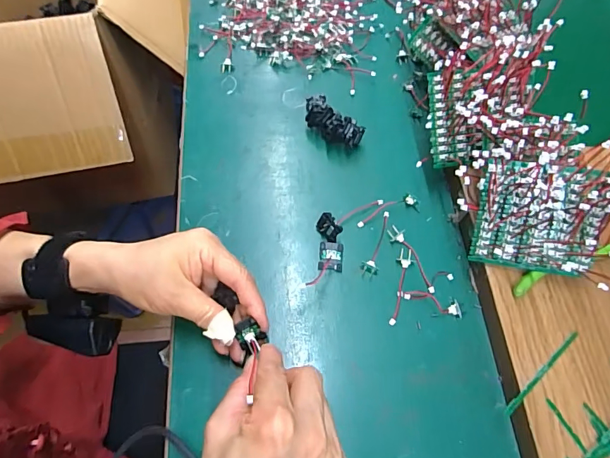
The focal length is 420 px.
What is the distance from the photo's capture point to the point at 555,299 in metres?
0.328

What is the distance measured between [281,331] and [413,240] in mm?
141

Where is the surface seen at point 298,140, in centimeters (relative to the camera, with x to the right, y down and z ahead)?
(-0.7, -9.0, 42.6)

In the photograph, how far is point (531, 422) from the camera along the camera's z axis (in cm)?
28.8

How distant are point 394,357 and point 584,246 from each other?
164 mm

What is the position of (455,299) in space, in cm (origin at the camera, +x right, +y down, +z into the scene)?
(12.6, 5.9, 34.9)

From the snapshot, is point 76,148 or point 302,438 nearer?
point 302,438

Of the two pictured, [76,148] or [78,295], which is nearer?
[78,295]

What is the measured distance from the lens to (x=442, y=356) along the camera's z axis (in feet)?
1.081

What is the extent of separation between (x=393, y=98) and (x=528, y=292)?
0.243m

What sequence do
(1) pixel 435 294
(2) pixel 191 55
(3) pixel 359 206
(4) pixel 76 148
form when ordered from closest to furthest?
(1) pixel 435 294 < (3) pixel 359 206 < (2) pixel 191 55 < (4) pixel 76 148

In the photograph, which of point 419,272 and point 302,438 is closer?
point 302,438

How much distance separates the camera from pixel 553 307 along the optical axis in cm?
32.5

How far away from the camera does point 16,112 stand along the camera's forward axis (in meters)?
0.495

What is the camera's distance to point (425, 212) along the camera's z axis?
0.388m

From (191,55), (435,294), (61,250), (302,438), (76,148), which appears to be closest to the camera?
(302,438)

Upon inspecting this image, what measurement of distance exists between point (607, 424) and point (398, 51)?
1.314ft

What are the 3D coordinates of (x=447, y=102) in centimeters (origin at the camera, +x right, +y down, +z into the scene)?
(12.3, -11.0, 36.2)

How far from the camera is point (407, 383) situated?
1.050 feet

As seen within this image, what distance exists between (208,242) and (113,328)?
12.5 cm

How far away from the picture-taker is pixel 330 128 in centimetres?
41.1

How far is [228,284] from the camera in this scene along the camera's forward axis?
30.4 cm
